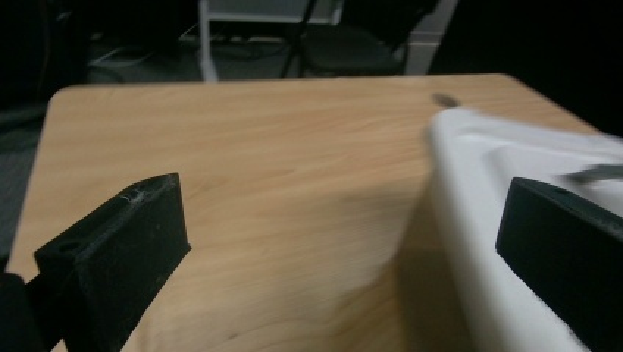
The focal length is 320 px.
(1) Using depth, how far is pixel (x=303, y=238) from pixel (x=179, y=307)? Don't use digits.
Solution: Eleven centimetres
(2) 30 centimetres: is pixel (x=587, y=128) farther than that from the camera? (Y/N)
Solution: Y
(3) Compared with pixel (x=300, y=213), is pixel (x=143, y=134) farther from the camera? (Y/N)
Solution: Y
